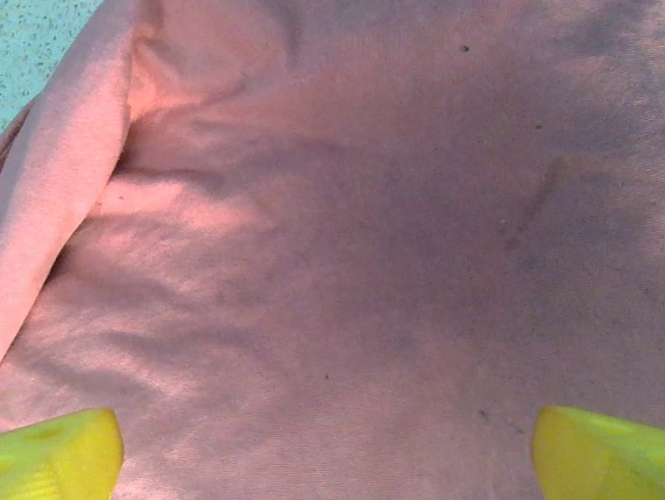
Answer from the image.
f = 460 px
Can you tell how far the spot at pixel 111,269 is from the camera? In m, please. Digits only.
0.219

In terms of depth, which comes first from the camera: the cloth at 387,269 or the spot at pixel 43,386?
cloth at 387,269

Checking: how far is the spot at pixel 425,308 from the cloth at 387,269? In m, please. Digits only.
0.021

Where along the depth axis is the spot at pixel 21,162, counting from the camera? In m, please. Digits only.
0.199

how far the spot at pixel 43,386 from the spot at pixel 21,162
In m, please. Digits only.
0.111

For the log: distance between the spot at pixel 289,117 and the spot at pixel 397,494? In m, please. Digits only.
0.159

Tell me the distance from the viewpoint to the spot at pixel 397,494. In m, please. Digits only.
0.168

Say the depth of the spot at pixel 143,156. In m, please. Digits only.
0.221

